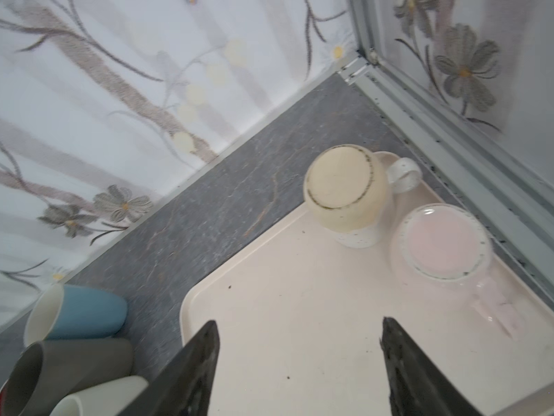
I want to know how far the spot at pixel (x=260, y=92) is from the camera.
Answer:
about 45.8 centimetres
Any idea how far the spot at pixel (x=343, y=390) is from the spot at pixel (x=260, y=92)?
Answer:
about 45.5 centimetres
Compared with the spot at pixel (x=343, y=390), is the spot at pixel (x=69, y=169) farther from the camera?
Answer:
yes
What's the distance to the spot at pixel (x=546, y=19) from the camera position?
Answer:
about 16.0 centimetres
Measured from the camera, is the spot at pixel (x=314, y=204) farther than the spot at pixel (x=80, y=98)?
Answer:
no
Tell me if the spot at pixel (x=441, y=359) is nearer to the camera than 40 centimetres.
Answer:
yes
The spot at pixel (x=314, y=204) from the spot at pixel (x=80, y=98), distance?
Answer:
about 41.2 centimetres
